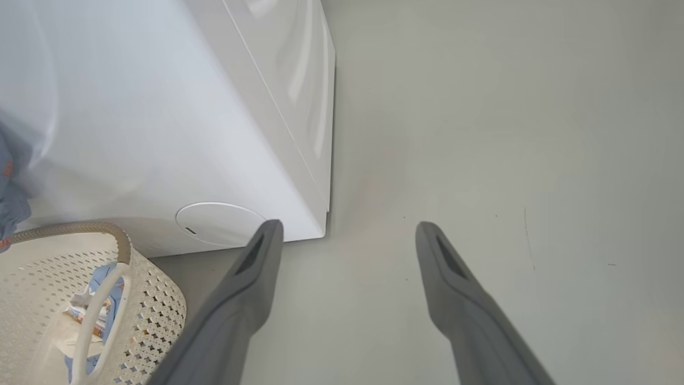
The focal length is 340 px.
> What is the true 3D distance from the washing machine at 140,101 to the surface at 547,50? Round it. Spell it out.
twenty-one inches
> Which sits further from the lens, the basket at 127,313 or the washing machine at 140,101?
the basket
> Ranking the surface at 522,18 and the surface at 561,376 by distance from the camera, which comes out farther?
the surface at 522,18
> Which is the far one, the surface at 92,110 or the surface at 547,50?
the surface at 547,50
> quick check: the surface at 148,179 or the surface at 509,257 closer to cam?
the surface at 148,179
